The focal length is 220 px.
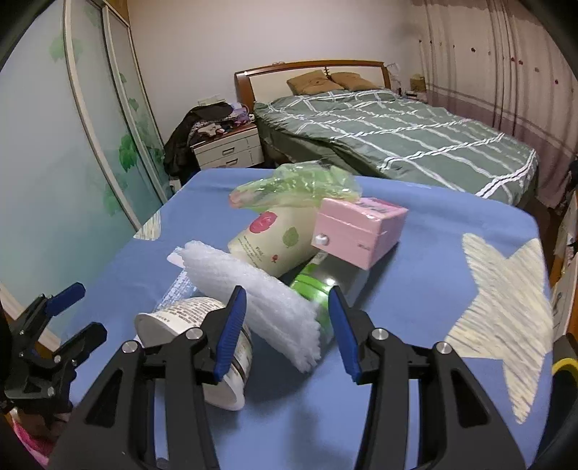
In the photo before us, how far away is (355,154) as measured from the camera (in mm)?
829

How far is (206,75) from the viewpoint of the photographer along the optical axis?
161.2 centimetres

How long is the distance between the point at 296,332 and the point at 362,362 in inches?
2.69

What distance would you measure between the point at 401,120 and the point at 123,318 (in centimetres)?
162.5

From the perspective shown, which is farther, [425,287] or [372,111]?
[372,111]

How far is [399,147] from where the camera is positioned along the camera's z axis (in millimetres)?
833

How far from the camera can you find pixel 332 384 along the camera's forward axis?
13.8 centimetres

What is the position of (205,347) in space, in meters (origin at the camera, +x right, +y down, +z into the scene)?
(-0.030, 0.041, 0.071)

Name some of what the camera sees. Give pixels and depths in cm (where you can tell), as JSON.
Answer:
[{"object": "white yogurt cup", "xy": [191, 312], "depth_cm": 12.2}, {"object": "pink box", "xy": [358, 228], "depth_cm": 14.0}, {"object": "table", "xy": [434, 253], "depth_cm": 20.4}, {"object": "crumpled green plastic bag", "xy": [300, 184], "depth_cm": 17.8}, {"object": "foam sheet", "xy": [253, 293], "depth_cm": 13.6}, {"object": "yellow-rimmed bin", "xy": [564, 365]}]

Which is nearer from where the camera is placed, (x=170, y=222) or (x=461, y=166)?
(x=170, y=222)

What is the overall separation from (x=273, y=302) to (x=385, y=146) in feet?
3.109

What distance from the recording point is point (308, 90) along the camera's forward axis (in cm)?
174.1

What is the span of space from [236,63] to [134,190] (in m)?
1.598

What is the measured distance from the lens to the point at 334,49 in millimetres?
1785

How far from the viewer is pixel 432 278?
7.26 inches

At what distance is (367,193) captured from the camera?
11.13 inches

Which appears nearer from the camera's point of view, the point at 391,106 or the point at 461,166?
the point at 461,166

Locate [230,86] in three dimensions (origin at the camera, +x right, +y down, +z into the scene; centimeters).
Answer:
(-54.7, -147.4, 175.6)
